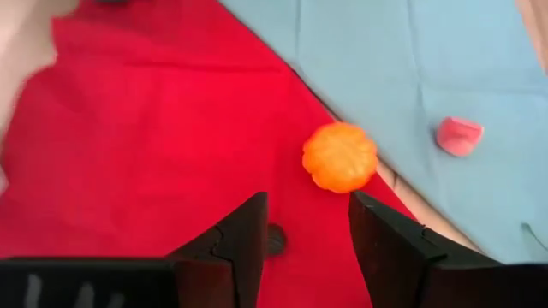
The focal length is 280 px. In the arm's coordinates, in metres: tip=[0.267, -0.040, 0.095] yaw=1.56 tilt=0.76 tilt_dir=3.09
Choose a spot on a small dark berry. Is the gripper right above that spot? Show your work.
Small dark berry: at (274, 239)
Spot straight below the gripper: (288, 236)
Gap right in the image ≈ -0.009 m
Gap up in the image ≈ -0.003 m
Image right, in the arm's axes = (cos(yaw), sin(yaw)) = (cos(1.56), sin(1.56)) = (0.011, 1.000)
Image up, in the arm's axes = (-sin(yaw), cos(yaw)) = (-1.000, 0.011)
Move = gap right × image right + gap up × image up = -0.009 × (0.011, 1.000) + (-0.003) × (-1.000, 0.011) = (0.003, -0.009) m
Goal = tip + move = (0.267, -0.040) + (0.003, -0.009) = (0.270, -0.049) m
Distance to move = √(0.003² + (-0.009)²) = 0.009 m
Lined up (within 0.02 m)? 0.009 < 0.02, so yes
